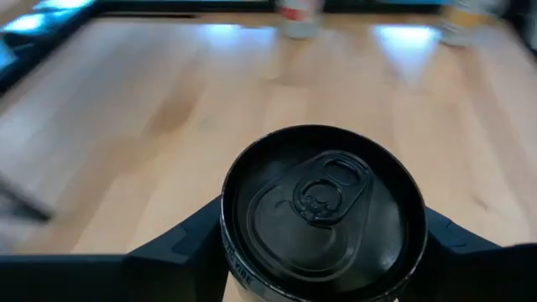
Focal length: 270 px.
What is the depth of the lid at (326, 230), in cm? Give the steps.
Real span ≈ 3.4 cm
Edge pixels: (286, 171), (363, 286)
Span in the image = √((363 - 286)² + (286 - 171)²) = 138 px
Distance from the camera = focal length × real span / span in the image = 270 × 3.4 / 138 = 6.7 cm
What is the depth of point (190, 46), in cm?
43.5
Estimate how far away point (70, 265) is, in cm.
3.7
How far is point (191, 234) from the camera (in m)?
0.069
